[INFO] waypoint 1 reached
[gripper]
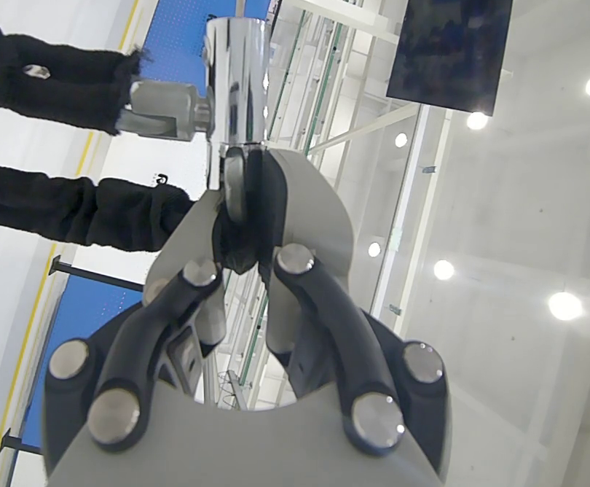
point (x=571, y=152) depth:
3.59m
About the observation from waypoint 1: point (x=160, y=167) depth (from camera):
2.62m
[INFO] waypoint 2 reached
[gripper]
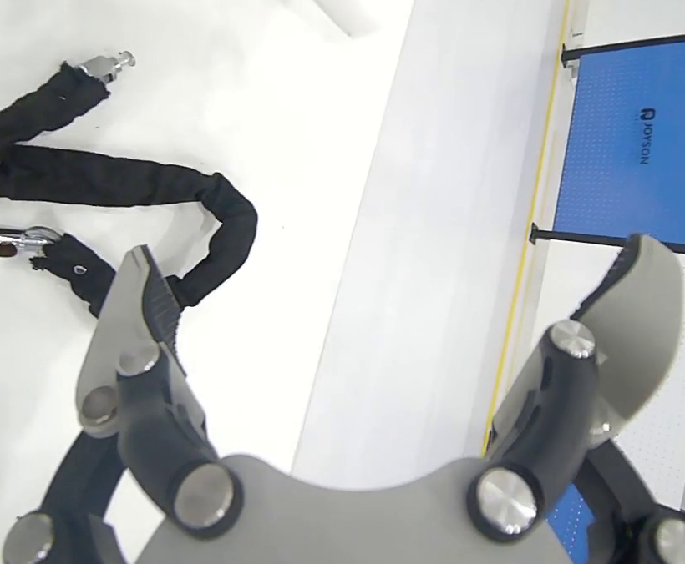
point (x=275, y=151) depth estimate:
0.38m
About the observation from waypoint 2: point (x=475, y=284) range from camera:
2.20m
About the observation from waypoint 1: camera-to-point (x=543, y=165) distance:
3.72m
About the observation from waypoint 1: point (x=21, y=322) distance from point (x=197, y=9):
2.60m
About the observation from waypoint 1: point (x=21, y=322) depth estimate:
2.36m
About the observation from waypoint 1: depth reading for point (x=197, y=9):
2.40m
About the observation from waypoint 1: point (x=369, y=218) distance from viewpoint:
4.49m
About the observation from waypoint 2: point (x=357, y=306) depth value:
1.48m
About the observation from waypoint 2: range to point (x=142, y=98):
0.29m
